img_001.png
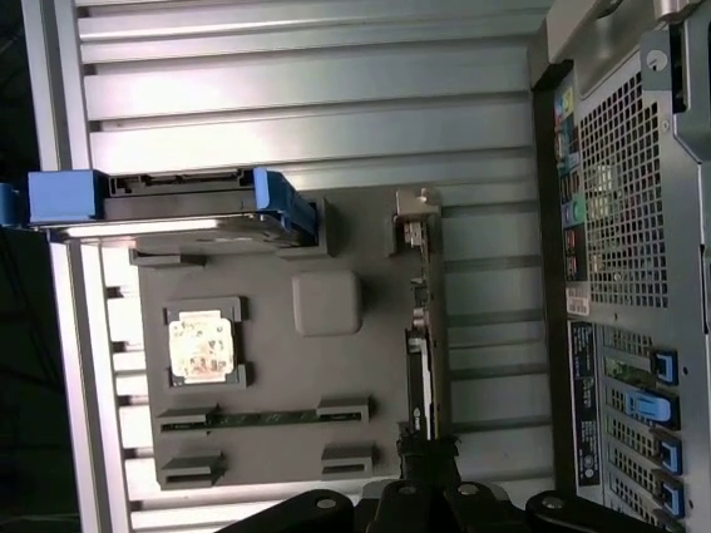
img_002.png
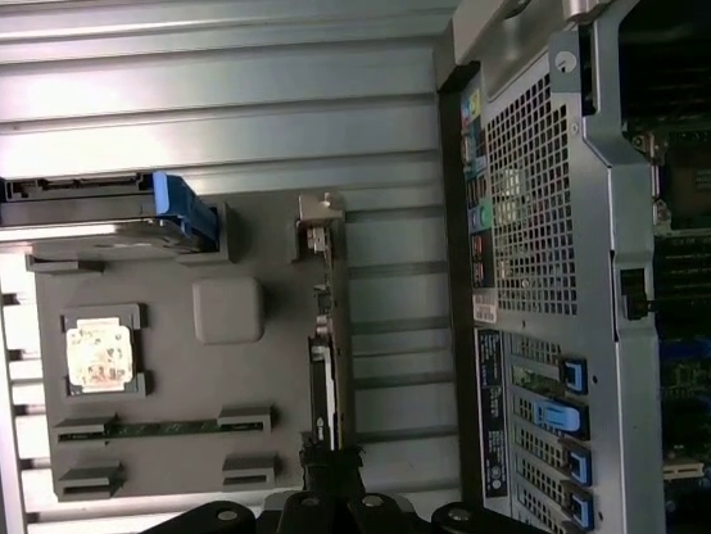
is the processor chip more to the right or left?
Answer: Left.
